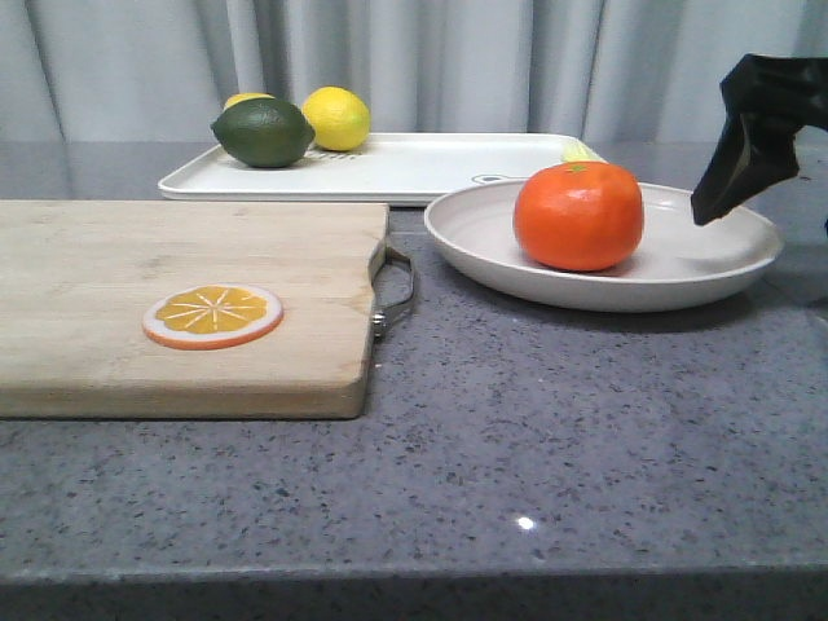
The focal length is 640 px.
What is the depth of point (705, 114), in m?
0.783
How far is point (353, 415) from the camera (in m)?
0.234
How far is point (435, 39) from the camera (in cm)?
79.3
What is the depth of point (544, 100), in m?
0.769
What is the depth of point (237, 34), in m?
0.718
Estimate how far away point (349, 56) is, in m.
0.818
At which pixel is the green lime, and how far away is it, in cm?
(259, 132), 57.4 cm
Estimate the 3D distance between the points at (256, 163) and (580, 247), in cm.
36.2
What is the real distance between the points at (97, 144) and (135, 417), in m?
0.641
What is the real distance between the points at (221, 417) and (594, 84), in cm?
65.4
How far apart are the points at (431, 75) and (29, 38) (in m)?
0.460
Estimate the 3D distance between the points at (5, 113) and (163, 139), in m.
0.176
